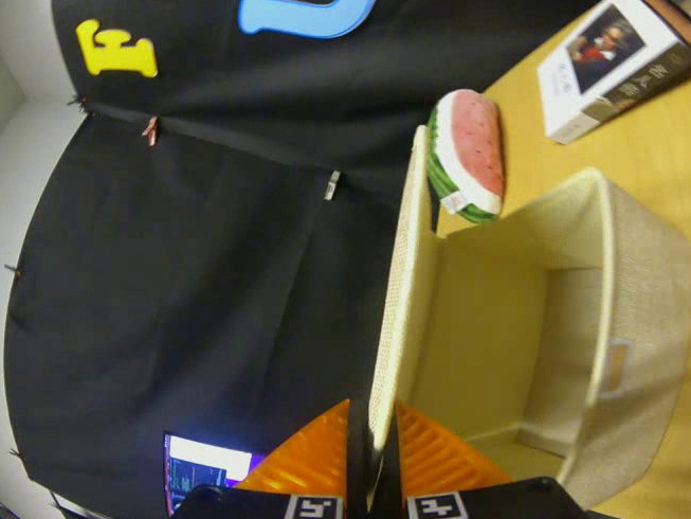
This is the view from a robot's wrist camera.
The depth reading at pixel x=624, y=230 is 139 millimeters.
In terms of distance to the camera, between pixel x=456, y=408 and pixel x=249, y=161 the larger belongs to pixel x=249, y=161.
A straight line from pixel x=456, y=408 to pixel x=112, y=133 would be 1506 millimeters long.
